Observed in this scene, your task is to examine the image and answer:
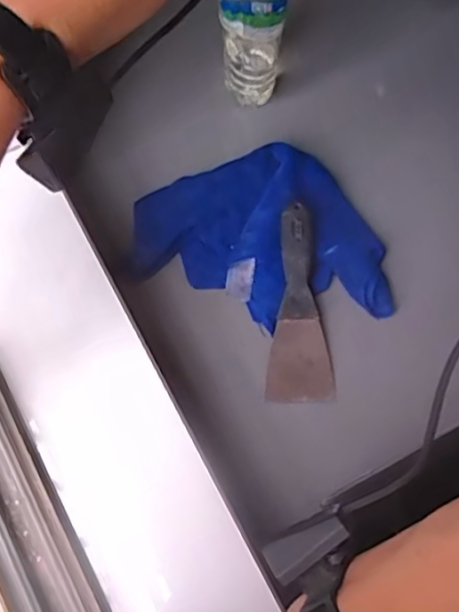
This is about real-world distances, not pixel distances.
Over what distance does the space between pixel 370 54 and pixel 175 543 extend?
61.0 centimetres

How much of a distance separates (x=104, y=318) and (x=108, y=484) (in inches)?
6.57

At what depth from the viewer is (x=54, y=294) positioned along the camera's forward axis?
0.549m

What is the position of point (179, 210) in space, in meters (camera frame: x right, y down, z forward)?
(-0.056, -0.104, 0.658)

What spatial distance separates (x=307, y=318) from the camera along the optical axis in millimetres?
628

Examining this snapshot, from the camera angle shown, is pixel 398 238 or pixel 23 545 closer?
pixel 23 545

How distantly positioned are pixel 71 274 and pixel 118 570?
28.9 cm

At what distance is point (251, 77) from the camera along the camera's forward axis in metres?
0.681

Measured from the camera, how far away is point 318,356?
0.623m

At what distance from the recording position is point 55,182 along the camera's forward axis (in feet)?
1.244

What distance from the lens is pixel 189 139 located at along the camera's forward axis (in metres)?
0.736

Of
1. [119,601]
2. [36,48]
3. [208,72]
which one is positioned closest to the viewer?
[36,48]

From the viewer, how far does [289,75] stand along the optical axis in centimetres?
74.2

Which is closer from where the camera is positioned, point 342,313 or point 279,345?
point 279,345

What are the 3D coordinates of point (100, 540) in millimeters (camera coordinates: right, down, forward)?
(-126, 230, 553)

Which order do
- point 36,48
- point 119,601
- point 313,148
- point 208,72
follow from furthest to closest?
point 313,148, point 208,72, point 119,601, point 36,48

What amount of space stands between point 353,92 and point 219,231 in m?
0.273

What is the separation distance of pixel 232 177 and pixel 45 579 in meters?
0.451

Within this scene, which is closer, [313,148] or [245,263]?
[245,263]

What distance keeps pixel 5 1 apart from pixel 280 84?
0.477m

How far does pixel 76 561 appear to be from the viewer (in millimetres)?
478

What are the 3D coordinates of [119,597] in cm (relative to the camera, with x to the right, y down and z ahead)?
(-10.5, 27.9, 53.5)

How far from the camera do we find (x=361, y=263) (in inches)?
25.25
